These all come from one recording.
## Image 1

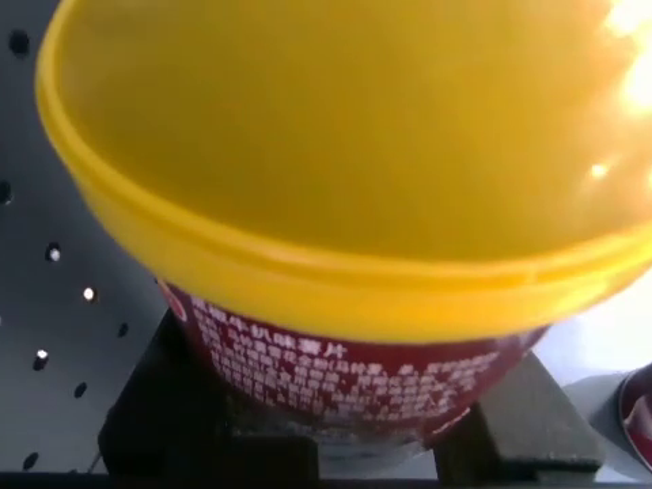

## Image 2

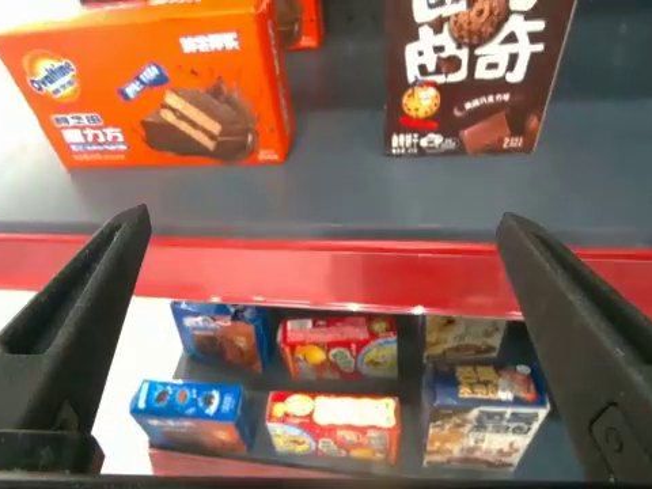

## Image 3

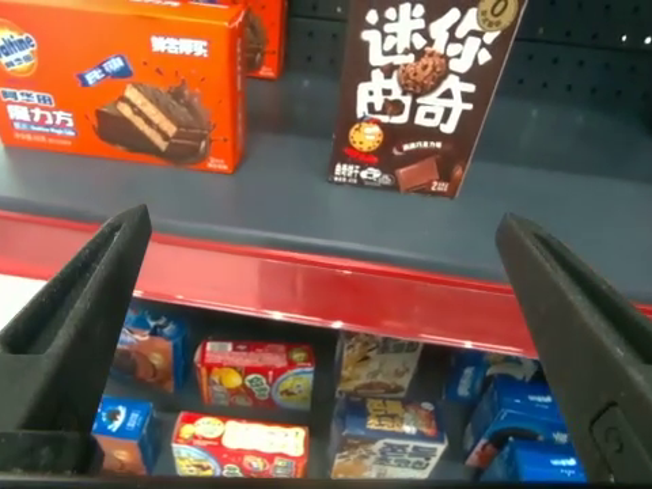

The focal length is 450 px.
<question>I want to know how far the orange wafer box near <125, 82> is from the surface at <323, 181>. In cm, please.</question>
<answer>approx. 14cm</answer>
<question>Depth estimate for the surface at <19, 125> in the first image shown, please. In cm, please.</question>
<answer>approx. 10cm</answer>
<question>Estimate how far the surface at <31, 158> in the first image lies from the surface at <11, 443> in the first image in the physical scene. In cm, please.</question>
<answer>approx. 8cm</answer>
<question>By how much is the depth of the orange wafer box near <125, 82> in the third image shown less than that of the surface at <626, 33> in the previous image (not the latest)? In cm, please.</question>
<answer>12cm</answer>
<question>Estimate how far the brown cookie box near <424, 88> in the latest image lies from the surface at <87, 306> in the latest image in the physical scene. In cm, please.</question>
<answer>approx. 23cm</answer>
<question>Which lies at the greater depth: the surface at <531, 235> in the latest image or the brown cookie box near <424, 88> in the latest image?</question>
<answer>the brown cookie box near <424, 88> in the latest image</answer>
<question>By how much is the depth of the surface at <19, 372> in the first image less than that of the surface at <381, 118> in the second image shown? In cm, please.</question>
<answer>21cm</answer>
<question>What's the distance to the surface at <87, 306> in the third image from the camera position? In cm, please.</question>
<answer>approx. 8cm</answer>
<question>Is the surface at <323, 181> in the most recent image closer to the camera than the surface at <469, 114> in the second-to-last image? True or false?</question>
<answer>false</answer>
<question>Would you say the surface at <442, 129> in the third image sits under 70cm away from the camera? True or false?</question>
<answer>true</answer>
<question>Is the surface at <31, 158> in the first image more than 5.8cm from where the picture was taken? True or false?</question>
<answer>true</answer>
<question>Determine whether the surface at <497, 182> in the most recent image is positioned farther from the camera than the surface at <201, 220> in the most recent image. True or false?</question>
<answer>true</answer>
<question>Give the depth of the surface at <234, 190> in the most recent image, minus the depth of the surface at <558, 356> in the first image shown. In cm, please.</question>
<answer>4cm</answer>
